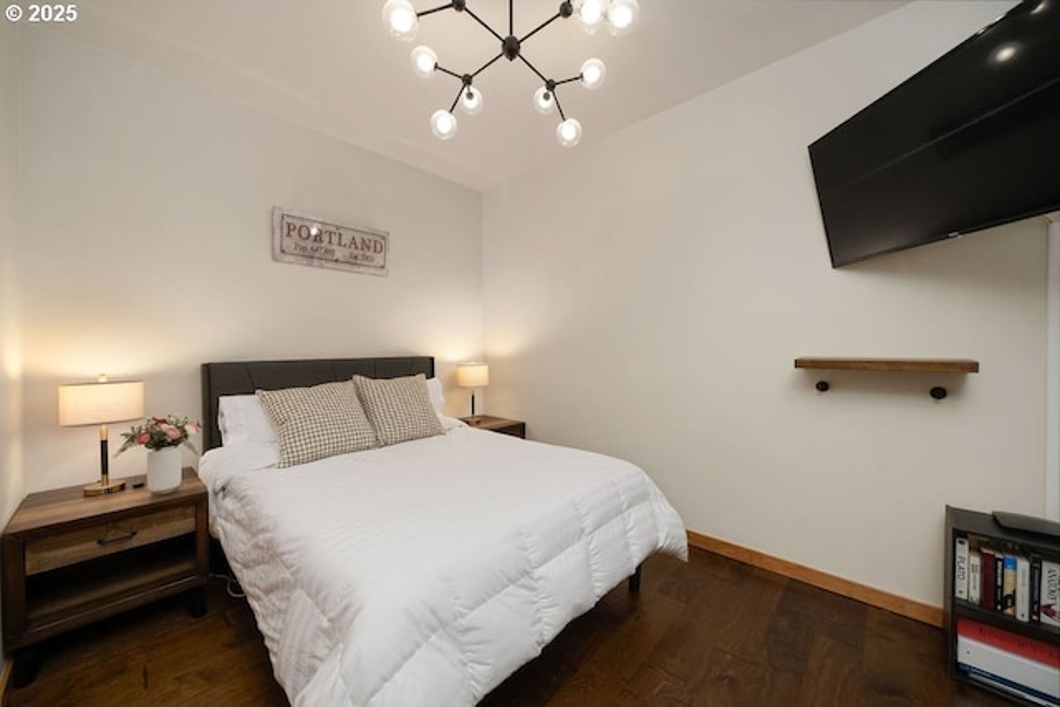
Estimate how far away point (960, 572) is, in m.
1.55
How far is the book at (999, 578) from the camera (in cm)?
148.0
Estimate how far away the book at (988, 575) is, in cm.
150.1
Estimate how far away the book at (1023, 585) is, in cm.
143.8
